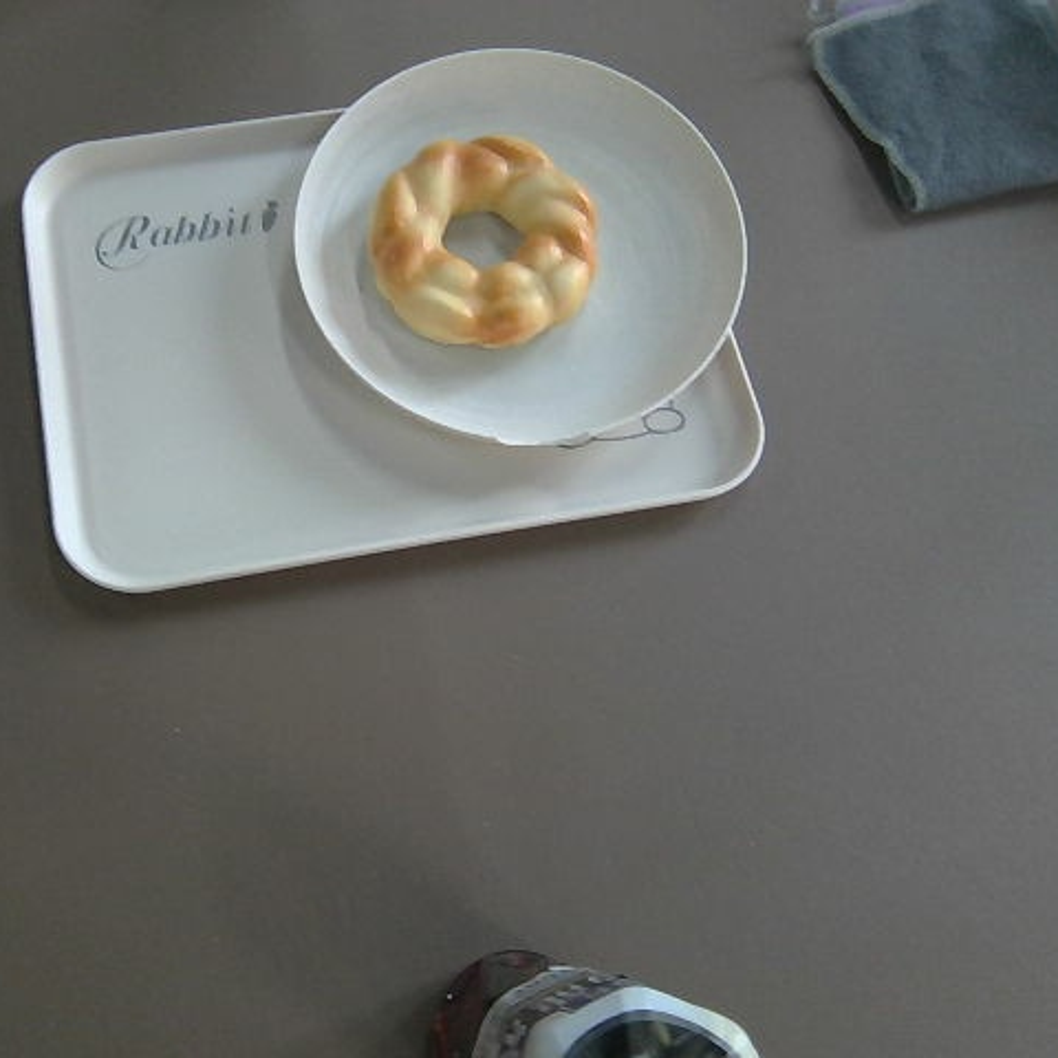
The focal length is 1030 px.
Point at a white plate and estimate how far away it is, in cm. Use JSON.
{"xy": [653, 320], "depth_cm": 46.1}
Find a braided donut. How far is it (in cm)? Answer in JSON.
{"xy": [457, 303], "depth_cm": 43.8}
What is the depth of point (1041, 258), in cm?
49.3
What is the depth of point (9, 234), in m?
0.48
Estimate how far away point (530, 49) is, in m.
0.53
